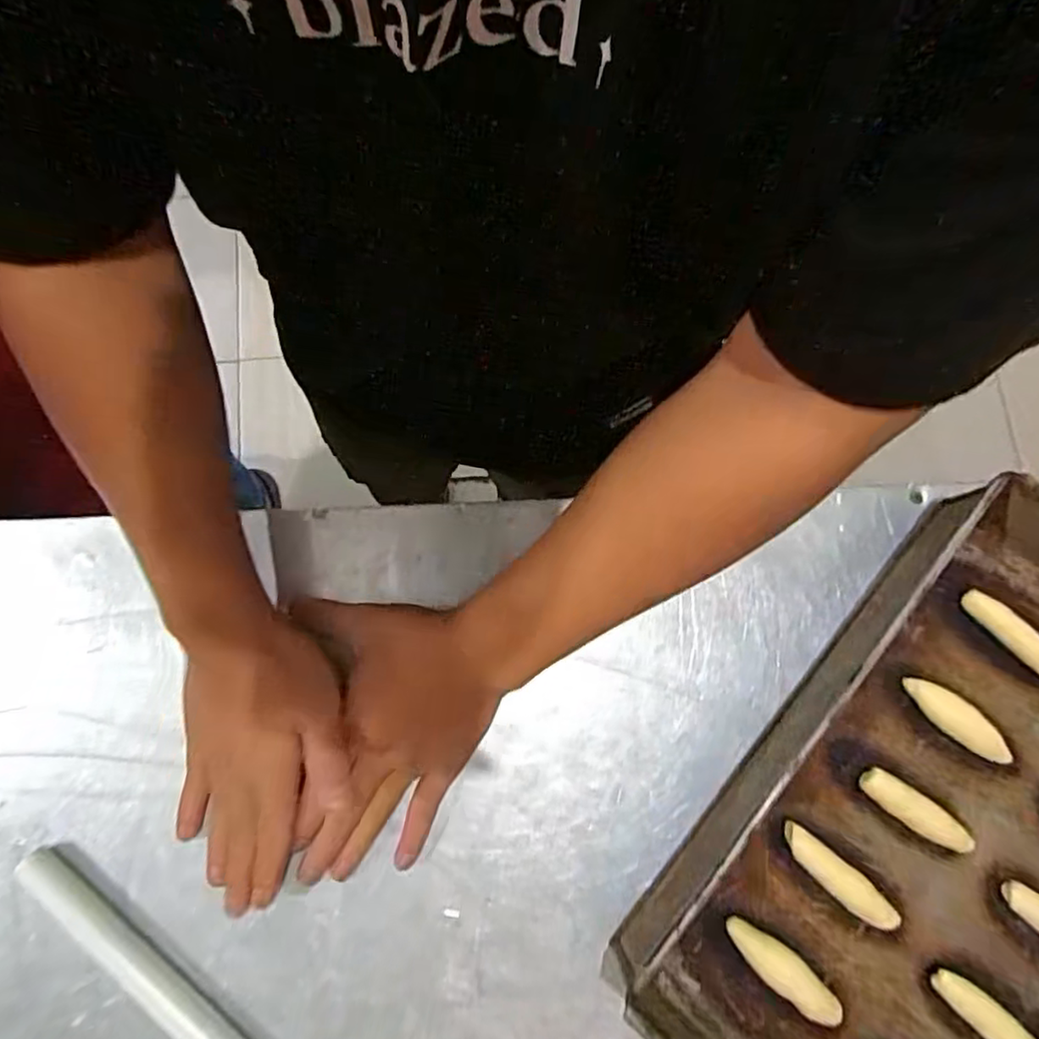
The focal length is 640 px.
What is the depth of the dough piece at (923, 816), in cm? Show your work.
Edge pixels: (860, 775), (973, 850)
Real span: about 7.9 cm
Apparent span = sqrt((973 - 860)^2 + (850 - 775)^2) = 136 px
Depth = focal length * real span / apparent span = 640 * 7.9 / 136 = 37.2 cm
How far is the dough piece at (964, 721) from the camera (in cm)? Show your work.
Edge pixels: (902, 679), (1013, 762)
Real span: about 8.4 cm
Apparent span = sqrt((1013 - 902)^2 + (762 - 679)^2) = 139 px
Depth = focal length * real span / apparent span = 640 * 8.4 / 139 = 38.7 cm
